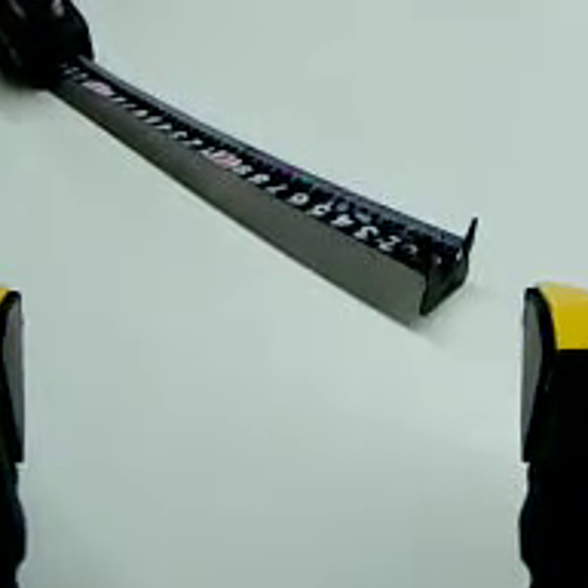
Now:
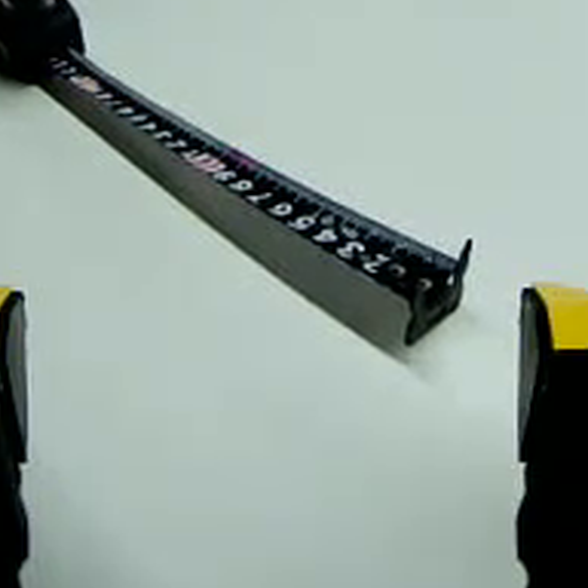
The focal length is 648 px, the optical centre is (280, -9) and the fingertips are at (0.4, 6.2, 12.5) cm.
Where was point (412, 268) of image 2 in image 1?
[423, 246]
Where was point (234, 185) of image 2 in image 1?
[252, 178]
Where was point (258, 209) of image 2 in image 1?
[277, 199]
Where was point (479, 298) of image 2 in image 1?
[485, 271]
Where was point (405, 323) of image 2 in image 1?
[420, 295]
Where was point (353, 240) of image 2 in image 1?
[367, 224]
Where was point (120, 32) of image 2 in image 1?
[123, 35]
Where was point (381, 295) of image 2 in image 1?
[396, 271]
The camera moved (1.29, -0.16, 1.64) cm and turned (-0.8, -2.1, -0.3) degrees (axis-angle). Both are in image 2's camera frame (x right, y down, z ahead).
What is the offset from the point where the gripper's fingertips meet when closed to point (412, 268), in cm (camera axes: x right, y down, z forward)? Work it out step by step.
Same point in image 1: (423, 246)
Lens distortion: large, but it has little effect on this depth
With the camera's turn undone = (423, 246) rotated by (0.8, 2.1, 0.3) degrees = (446, 239)
Shift in x = 446 − 412 = 34 px
Pixels from centre = 446 − 280 = 166 px
Depth = (focal length × move right − pixels from centre × move ahead) / shift = (648 × 1.29 − 166 × 1.64) / 34 = (835.92 − 272.24) / 34 = 563.68 / 34 = 16.6 cm
Right of the camera ≈ 3.7 cm
Down from the camera ≈ 7.7 cm
Offset = (right, down, depth) − fingertips = (3.7, 7.7, 16.6) − (0.4, 6.2, 12.5) = (3.3, 1.5, 4.1) cm
Between the fingers? no
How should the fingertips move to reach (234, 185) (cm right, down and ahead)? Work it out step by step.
Same point in image 1: (252, 178)
Lens distortion: small
With the camera's turn undone = (252, 178) rotated by (0.8, 2.1, 0.3) degrees = (275, 168)
Shift in x = 275 − 234 = 41 px
Pixels from centre = 275 − 280 = -5 px
Depth = (focal length × move right − pixels from centre × move ahead) / shift = (648 × 1.29 − (-5) × 1.64) / 41 = (835.92 − (-8.2)) / 41 = 844.12 / 41 = 20.6 cm
Right of the camera ≈ -1.5 cm
Down from the camera ≈ 6.4 cm
Offset = (right, down, depth) − fingertips = (-1.5, 6.4, 20.6) − (0.4, 6.2, 12.5) = (-1.9, 0.2, 8.1) cm
Between the fingers? no
